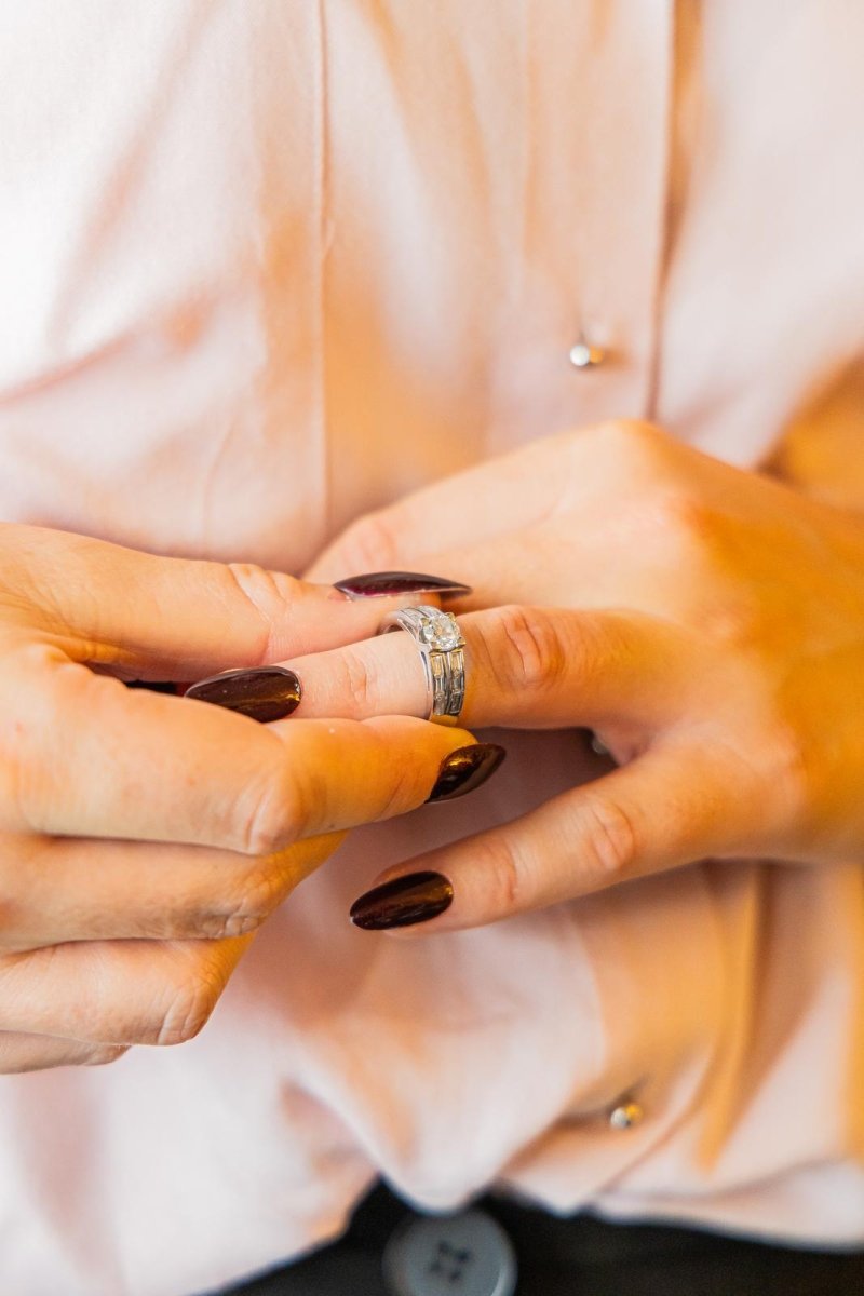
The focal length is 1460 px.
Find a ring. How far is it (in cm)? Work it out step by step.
Pixel: (435, 657)
Endpoints: (417, 607), (457, 719)
Size in the image = sqrt((457 - 417)^2 + (719 - 607)^2) = 119 px
True size: about 1.9 cm
Distance from the camera = focal length * true size / size in the image = 1460 * 1.9 / 119 = 23.3 cm
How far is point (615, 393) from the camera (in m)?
0.299
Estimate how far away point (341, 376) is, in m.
0.271
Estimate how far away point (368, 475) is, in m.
0.284
